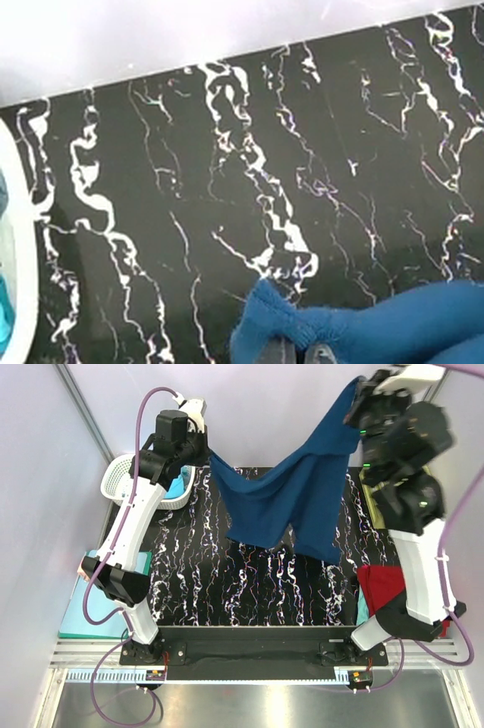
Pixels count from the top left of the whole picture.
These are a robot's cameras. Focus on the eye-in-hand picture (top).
- Depth reading at point (171, 339)?
A: 98.4 cm
B: 50.8 cm
C: 26.2 cm
- B
- Any idea how far point (171, 339) is from point (424, 136)?
A: 16.8 cm
B: 28.3 cm
C: 47.6 cm
- B
- I'd like the distance from the camera to point (309, 173).
A: 8.2 cm
B: 29.7 cm
C: 15.6 cm
D: 56.6 cm
- D
- What distance separates point (109, 146) from the camera?
A: 105.2 cm
B: 57.4 cm
- B
- What distance separates point (166, 135) from the camera?
A: 57.9 cm
B: 13.5 cm
C: 28.0 cm
- A
- Range to point (186, 121)?
A: 28.8 cm
B: 58.5 cm
- B
- Say the depth of point (220, 114).
A: 82.5 cm
B: 58.8 cm
- B
